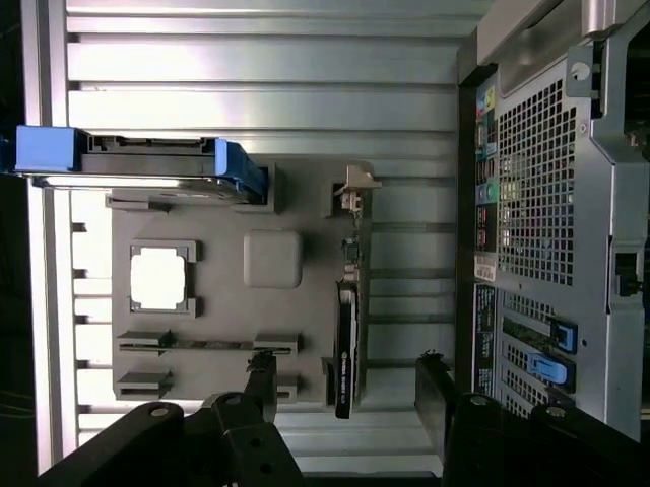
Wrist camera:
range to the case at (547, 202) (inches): 8.9
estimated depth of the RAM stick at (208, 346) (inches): 12.6
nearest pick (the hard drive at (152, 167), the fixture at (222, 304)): hard drive
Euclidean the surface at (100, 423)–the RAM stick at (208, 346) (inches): 5.2
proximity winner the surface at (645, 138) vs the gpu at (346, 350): gpu at (346, 350)
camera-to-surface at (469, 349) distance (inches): 13.1
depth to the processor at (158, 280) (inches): 12.6
